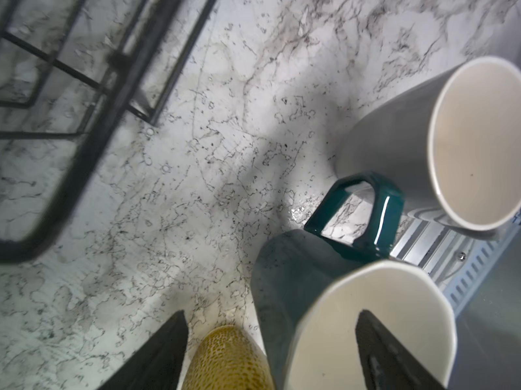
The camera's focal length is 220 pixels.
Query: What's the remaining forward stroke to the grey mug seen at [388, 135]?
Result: 7 cm
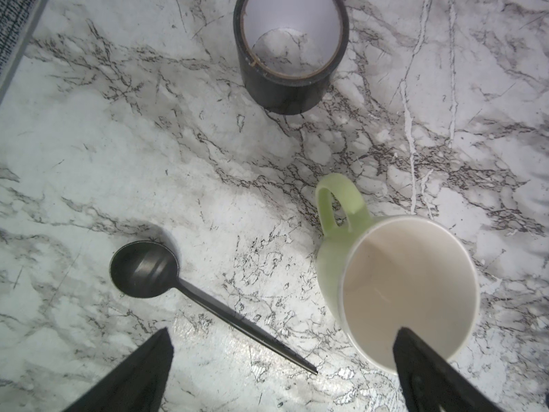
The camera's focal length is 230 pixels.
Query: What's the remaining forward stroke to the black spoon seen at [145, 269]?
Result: 9 cm
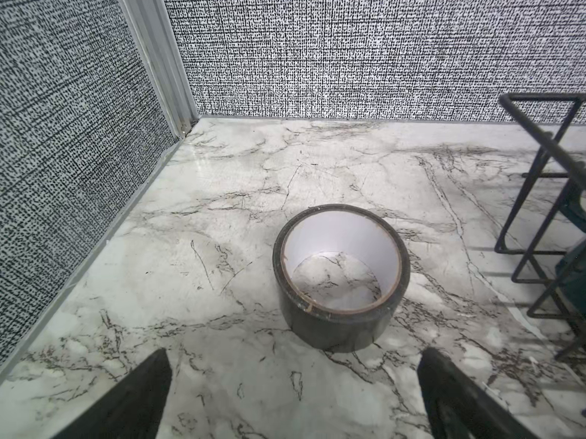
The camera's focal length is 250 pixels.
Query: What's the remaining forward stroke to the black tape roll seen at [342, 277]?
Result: 11 cm
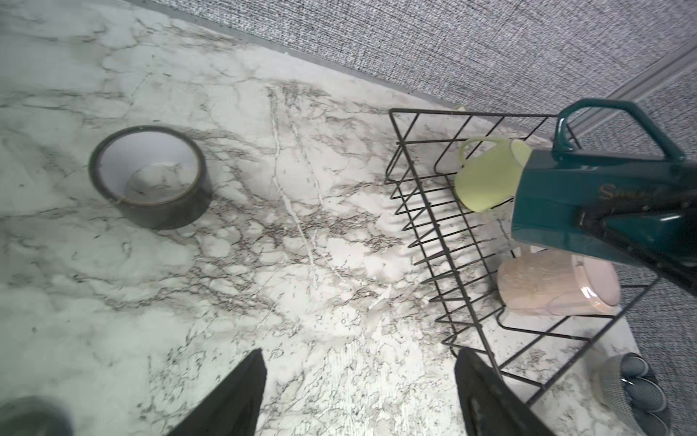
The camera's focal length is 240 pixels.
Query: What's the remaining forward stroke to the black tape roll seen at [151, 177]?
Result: 22 cm
